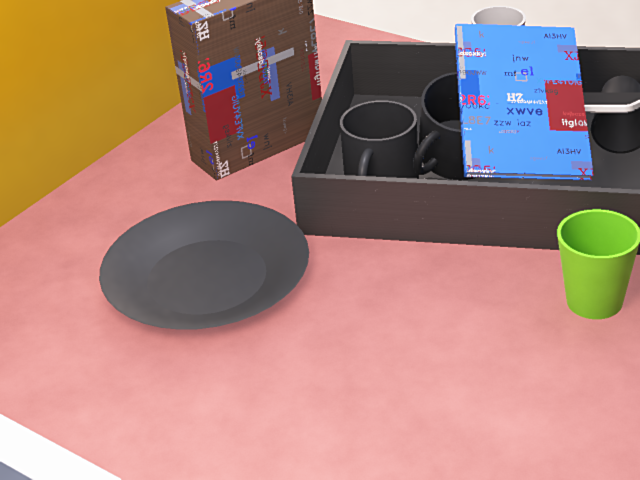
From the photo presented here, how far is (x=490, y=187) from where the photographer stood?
1265mm

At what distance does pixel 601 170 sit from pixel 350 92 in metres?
0.332

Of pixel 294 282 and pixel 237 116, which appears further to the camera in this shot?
pixel 237 116

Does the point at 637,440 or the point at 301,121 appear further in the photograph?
the point at 301,121

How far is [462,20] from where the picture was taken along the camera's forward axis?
319.1cm

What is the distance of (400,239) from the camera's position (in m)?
1.328

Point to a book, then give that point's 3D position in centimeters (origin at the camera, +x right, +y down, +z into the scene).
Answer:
(521, 102), at (21.4, -14.6, 134.2)

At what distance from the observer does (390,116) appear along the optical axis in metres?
1.413

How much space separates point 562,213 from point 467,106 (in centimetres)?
16.0

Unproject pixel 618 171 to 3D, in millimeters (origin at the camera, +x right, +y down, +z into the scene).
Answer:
(330, -76, 1394)

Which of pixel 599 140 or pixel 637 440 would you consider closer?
pixel 637 440

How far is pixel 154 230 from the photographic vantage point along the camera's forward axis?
1.351 metres

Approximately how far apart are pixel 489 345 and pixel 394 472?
0.595 feet

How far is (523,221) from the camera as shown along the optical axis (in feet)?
4.205

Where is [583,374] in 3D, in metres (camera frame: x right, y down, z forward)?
(0.239, 0.122, 1.144)

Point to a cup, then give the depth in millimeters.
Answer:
(618, 126), 1452 millimeters

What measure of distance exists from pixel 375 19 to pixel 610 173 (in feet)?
6.281

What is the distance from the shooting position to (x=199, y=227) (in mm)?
1360

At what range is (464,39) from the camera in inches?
54.31
